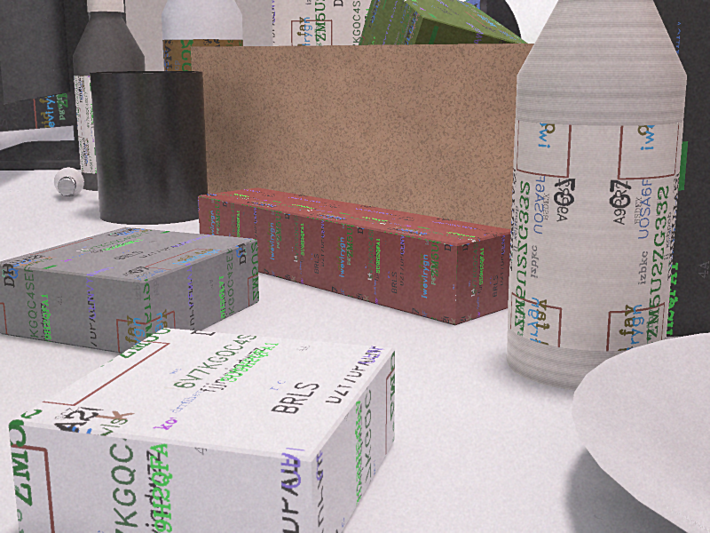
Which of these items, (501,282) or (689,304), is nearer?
(689,304)

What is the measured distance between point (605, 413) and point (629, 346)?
73 mm

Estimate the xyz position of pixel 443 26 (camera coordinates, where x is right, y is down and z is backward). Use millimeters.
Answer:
(63, -171, -637)

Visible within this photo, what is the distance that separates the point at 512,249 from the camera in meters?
0.33

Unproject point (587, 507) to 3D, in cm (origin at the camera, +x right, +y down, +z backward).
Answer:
(6.0, 6.3, -23.2)

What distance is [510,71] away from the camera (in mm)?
542

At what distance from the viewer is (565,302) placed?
0.31 meters

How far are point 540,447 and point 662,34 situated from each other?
14.2 centimetres

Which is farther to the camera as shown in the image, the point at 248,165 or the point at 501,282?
the point at 248,165

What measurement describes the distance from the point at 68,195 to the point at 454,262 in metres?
0.46

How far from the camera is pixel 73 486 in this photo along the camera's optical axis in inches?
8.30

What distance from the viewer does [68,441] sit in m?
0.21

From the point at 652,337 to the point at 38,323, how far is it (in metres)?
0.24

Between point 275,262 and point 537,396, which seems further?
point 275,262

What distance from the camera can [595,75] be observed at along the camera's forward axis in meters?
0.29

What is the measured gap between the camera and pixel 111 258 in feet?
1.23

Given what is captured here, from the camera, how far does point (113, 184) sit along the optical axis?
0.62m
